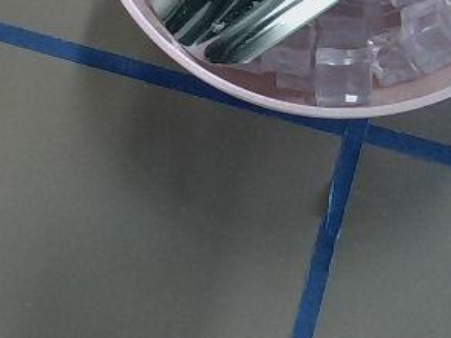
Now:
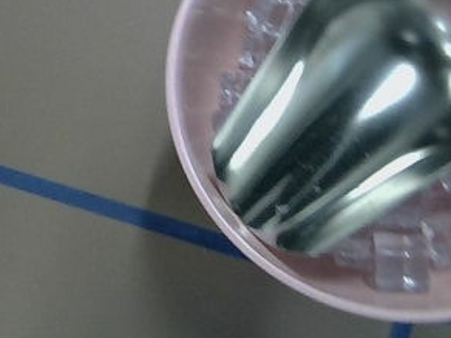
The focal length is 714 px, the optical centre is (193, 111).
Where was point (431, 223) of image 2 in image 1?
[379, 40]
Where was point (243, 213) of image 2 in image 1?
[175, 31]
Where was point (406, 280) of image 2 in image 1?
[349, 96]
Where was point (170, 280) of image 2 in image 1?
[110, 115]
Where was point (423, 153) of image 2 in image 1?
out of view
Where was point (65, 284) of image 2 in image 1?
[2, 122]
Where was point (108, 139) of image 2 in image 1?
out of view
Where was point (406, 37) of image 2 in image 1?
out of view
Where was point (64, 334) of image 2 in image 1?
[1, 171]
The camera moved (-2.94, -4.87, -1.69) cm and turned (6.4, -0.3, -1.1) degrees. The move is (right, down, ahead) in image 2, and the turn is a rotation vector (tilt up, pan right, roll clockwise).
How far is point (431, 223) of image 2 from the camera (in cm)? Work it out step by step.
Match in image 1: (379, 40)
Lens distortion: small
Without the rotation = (379, 40) rotated by (-6.4, 0.3, 1.1) degrees = (383, 124)
Parallax in y = 124 - 223 = -99 px
Pixels from centre = 124 - 111 = 13 px
Depth = (focal length * move down - pixels from centre * move ahead) / parallax = (714 * (-4.87) - 13 * (-1.69)) / (-99) = (-3477.18 - (-21.97)) / (-99) = -3455.21 / (-99) = 34.9 cm
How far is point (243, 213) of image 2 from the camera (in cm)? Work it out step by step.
Match in image 1: (175, 31)
Lens distortion: small
Without the rotation = (175, 31) rotated by (-6.4, 0.3, 1.1) degrees = (180, 111)
Parallax in y = 111 - 213 = -102 px
Pixels from centre = 111 - 111 = 0 px
Depth = (focal length * move down - pixels from centre * move ahead) / parallax = (714 * (-4.87) - 0 * (-1.69)) / (-102) = (-3477.18 - 0) / (-102) = -3477.18 / (-102) = 34.1 cm
